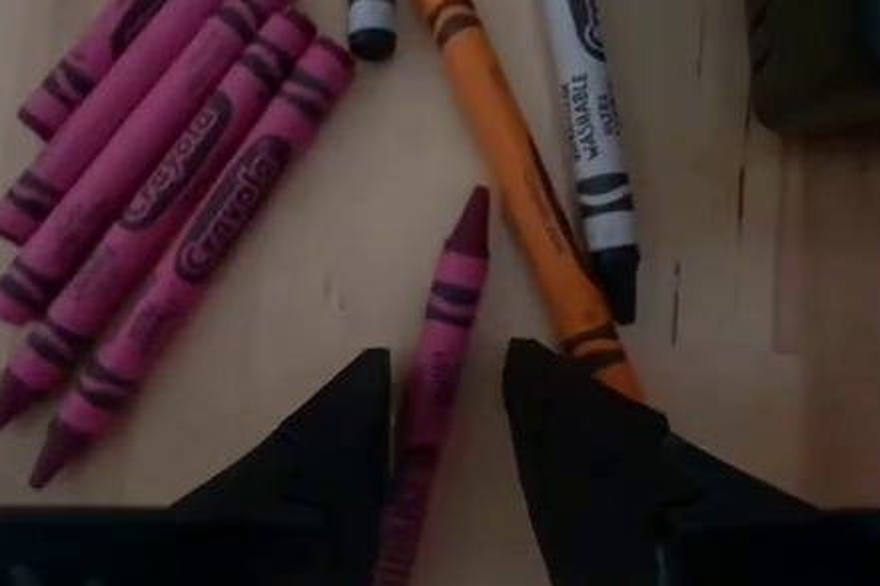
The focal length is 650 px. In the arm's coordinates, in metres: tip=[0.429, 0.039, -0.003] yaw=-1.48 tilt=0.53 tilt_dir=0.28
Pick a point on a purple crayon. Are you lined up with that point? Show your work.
Purple crayon: at (428, 403)
Spot straight below the gripper: (462, 381)
Gap right in the image ≈ -0.005 m
Gap up in the image ≈ -0.005 m
Image right, in the arm's axes = (cos(yaw), sin(yaw)) = (cos(-1.48), sin(-1.48)) = (0.091, -0.996)
Image up, in the arm's axes = (-sin(yaw), cos(yaw)) = (0.996, 0.091)
Move = gap right × image right + gap up × image up = -0.005 × (0.091, -0.996) + (-0.005) × (0.996, 0.091) = (-0.005, 0.005) m
New position = tip + move = (0.429, 0.039) + (-0.005, 0.005) = (0.424, 0.044) m
Distance to move = √((-0.005)² + 0.005²) = 0.007 m
Lined up (within 0.02 m)? 0.007 < 0.02, so yes
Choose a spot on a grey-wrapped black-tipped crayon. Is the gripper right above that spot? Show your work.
Grey-wrapped black-tipped crayon: at (605, 200)
Spot straight below the gripper: (462, 381)
Gap right in the image ≈ 0.024 m
Gap up in the image ≈ 0.029 m
Image right, in the arm's axes = (cos(yaw), sin(yaw)) = (cos(-1.48), sin(-1.48)) = (0.091, -0.996)
Image up, in the arm's axes = (-sin(yaw), cos(yaw)) = (0.996, 0.091)
Move = gap right × image right + gap up × image up = 0.024 × (0.091, -0.996) + 0.029 × (0.996, 0.091) = (0.031, -0.021) m
New position = tip + move = (0.429, 0.039) + (0.031, -0.021) = (0.460, 0.018) m
Distance to move = √(0.031² + (-0.021)²) = 0.037 m
Lined up (within 0.02 m)? 0.037 ≥ 0.02, so no
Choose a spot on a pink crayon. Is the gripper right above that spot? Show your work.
Pink crayon: at (282, 136)
Spot straight below the gripper: (462, 381)
Gap right in the image ≈ -0.029 m
Gap up in the image ≈ 0.041 m
Image right, in the arm's axes = (cos(yaw), sin(yaw)) = (cos(-1.48), sin(-1.48)) = (0.091, -0.996)
Image up, in the arm's axes = (-sin(yaw), cos(yaw)) = (0.996, 0.091)
Move = gap right × image right + gap up × image up = -0.029 × (0.091, -0.996) + 0.041 × (0.996, 0.091) = (0.038, 0.033) m
New position = tip + move = (0.429, 0.039) + (0.038, 0.033) = (0.467, 0.072) m
Distance to move = √(0.038² + 0.033²) = 0.050 m
Lined up (within 0.02 m)? 0.050 ≥ 0.02, so no
